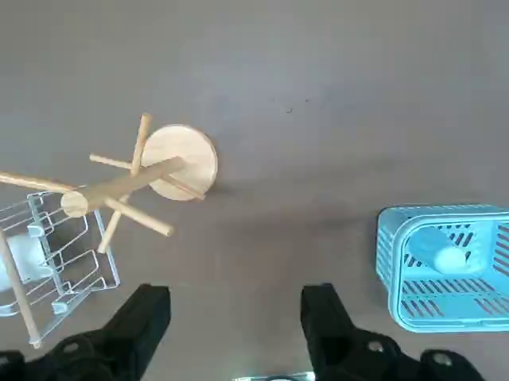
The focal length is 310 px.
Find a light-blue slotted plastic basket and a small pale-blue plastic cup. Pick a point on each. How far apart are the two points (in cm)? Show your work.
Light-blue slotted plastic basket: pixel (405, 310), depth ≈ 54.4 cm
Small pale-blue plastic cup: pixel (439, 251), depth ≈ 55.3 cm
Gap across the image ≈ 12.4 cm
Depth gap = 55.3 - 54.4 = 0.9 cm
Straight-line distance = sqrt(gap across the image^2 + depth gap^2) = sqrt(12.4^2 + 0.9^2) = 12.4 cm
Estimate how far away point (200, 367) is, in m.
0.71
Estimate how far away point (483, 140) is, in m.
0.59
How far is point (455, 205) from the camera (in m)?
0.61
